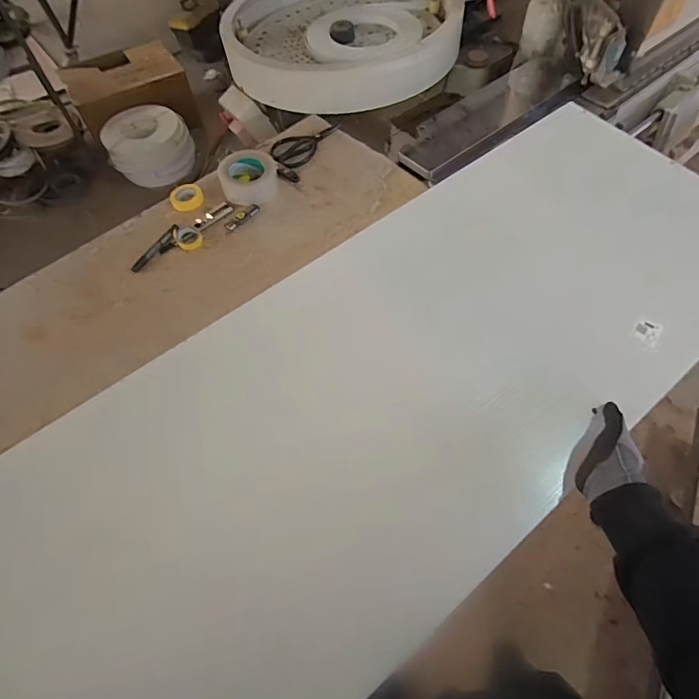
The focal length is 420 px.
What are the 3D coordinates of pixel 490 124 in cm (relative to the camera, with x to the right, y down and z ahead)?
(42.9, -68.3, 128.9)

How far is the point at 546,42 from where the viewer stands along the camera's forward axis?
1090 millimetres

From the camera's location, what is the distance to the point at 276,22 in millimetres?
1303

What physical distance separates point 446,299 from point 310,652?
20.93 inches

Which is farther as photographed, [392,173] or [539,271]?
[392,173]

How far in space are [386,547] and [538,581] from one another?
1005 millimetres

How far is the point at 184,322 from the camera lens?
0.791 meters

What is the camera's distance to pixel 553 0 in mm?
1012

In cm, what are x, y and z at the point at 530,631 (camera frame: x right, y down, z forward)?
(56.0, 87.5, 130.9)

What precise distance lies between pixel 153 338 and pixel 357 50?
962mm

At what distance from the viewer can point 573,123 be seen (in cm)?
90.5

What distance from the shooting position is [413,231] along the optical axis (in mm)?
703

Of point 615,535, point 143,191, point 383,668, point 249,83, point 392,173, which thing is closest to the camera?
point 615,535

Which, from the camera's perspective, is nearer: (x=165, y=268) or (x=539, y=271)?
(x=539, y=271)

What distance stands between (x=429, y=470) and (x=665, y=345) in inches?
17.16

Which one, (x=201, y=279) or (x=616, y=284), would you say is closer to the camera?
(x=616, y=284)

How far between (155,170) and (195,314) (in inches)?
73.65

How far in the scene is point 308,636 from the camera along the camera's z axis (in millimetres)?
538

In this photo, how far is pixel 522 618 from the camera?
4.363 feet

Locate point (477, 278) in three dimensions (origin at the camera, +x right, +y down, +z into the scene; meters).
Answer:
(0.214, -0.118, 0.706)

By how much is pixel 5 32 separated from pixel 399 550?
2.831m

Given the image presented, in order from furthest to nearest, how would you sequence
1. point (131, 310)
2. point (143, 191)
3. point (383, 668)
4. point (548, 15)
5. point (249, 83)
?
point (143, 191) > point (249, 83) > point (548, 15) > point (131, 310) > point (383, 668)

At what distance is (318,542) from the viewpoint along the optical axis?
59.5cm
